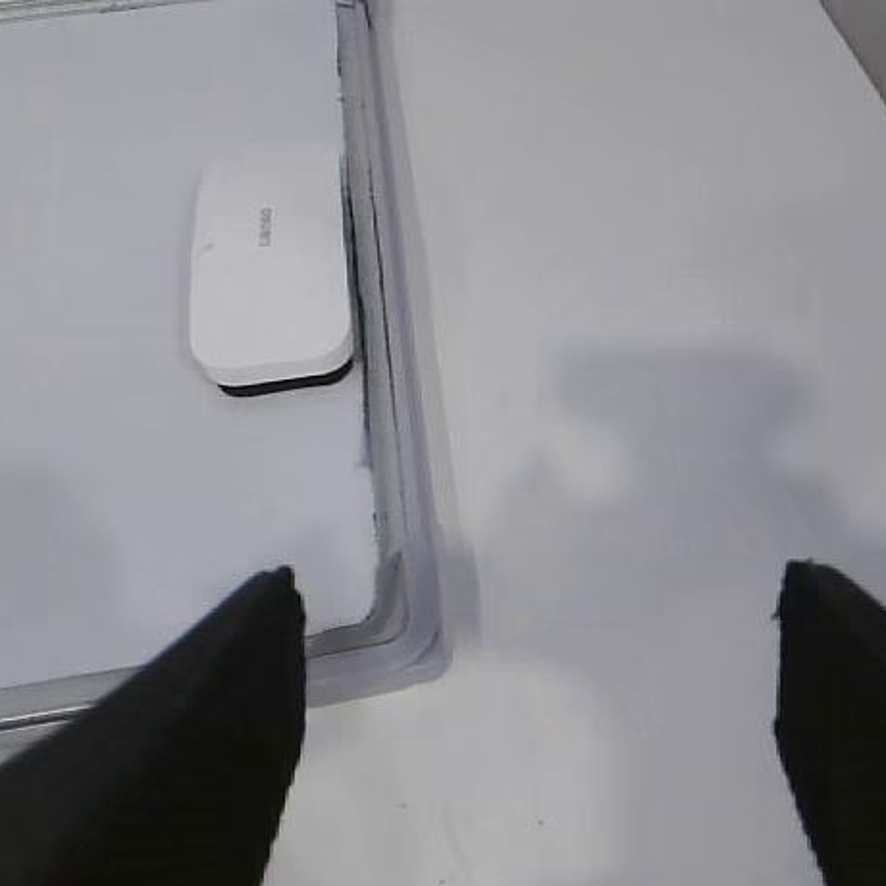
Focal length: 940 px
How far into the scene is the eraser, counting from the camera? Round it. The camera is 0.38m from the eraser.
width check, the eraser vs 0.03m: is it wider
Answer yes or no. yes
